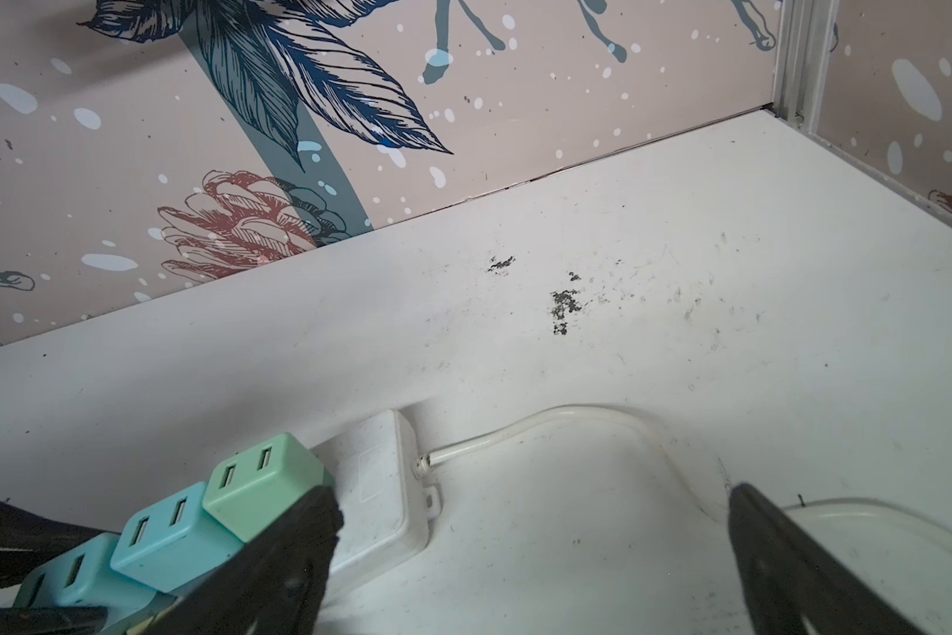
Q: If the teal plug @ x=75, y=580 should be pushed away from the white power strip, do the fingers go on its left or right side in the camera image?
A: Right
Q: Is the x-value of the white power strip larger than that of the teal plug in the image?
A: Yes
